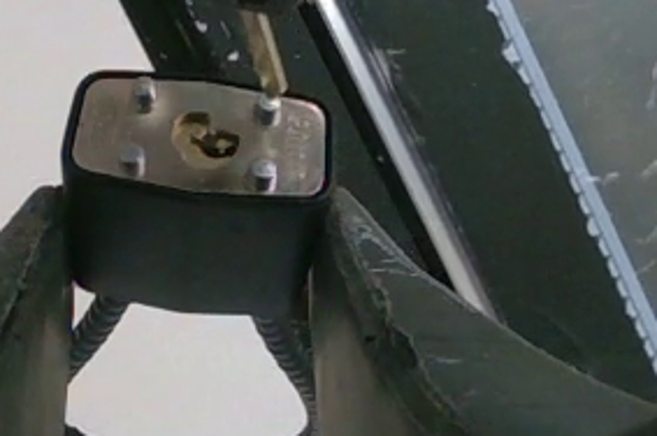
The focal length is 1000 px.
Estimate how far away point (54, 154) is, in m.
0.381
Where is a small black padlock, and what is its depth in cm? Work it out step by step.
Position in the image: (196, 156)
Opposite edges: (64, 184), (323, 207)
Apparent span = sqrt((323 - 64)^2 + (207 - 184)^2) = 260 px
True span: about 3.2 cm
Depth = focal length * true span / apparent span = 1000 * 3.2 / 260 = 12.3 cm
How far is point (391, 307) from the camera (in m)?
0.097
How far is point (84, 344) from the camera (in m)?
0.138
